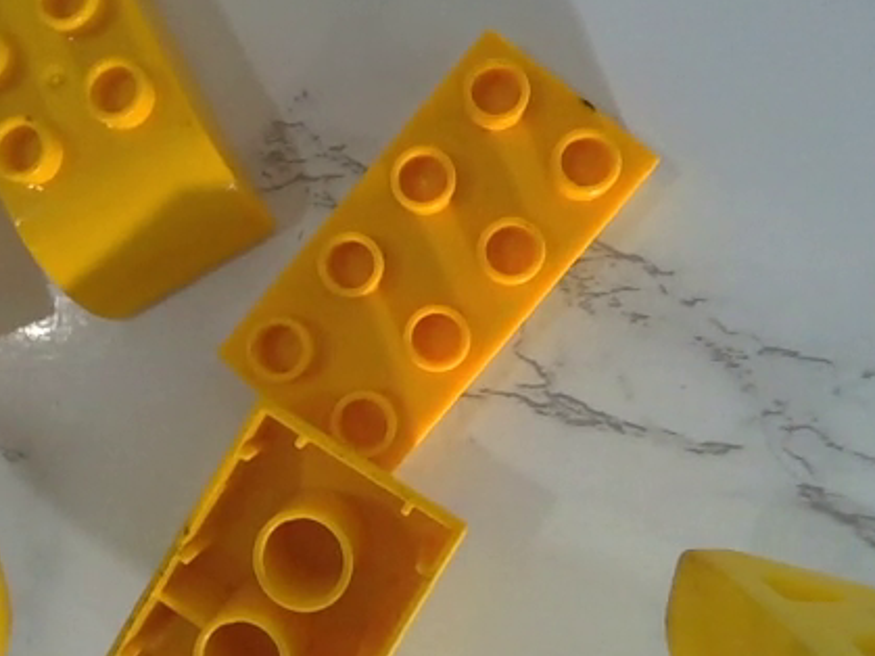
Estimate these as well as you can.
**If a card slides sideways across the lens and the upturned yellow brick at pixel (262, 604) is still visible after the flat yellow eight-stud brick at pixel (439, 270) is hidden, which side did the card come from, left or right?
Options: right | left**
right

**Is it true that the upturned yellow brick at pixel (262, 604) is anywhere but the right half of the image?
Options: yes | no**
yes

